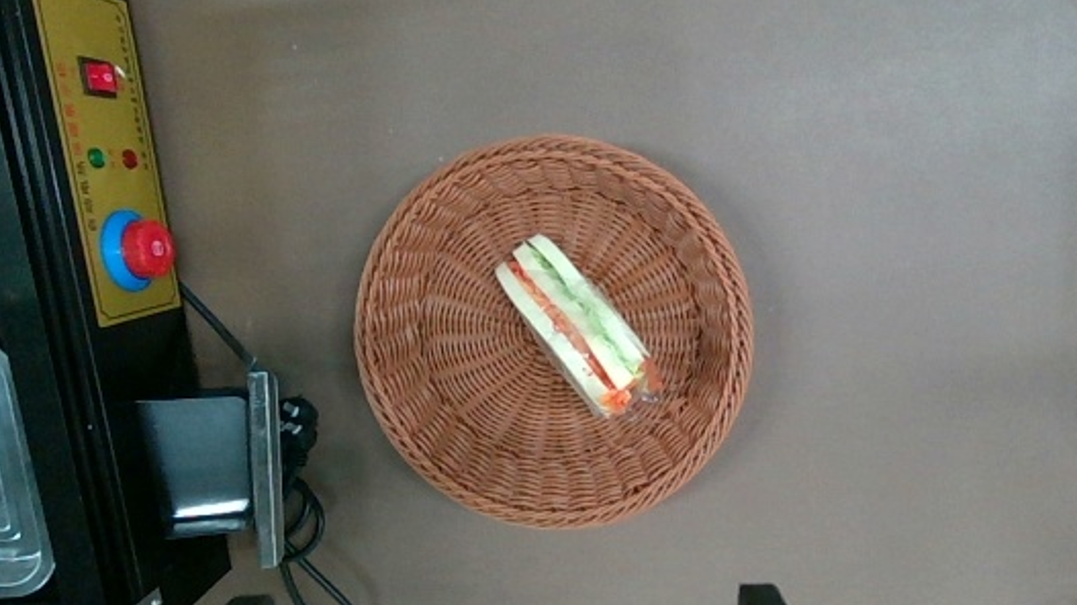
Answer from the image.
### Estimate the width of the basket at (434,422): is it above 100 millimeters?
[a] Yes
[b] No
a

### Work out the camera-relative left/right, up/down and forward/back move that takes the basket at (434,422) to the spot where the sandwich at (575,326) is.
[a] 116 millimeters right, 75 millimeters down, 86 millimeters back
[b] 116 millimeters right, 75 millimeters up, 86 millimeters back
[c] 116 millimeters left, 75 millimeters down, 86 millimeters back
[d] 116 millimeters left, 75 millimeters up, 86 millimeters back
b

